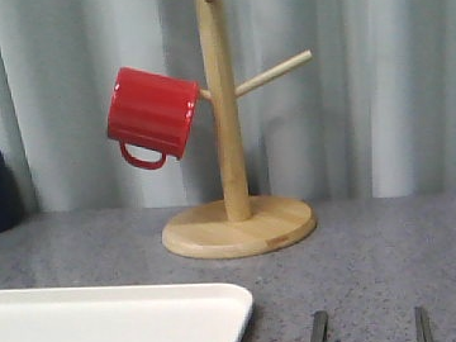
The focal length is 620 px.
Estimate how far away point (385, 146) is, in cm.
66.7
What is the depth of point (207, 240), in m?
0.571
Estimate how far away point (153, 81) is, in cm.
54.1
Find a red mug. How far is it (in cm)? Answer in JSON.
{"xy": [151, 112], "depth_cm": 54.0}
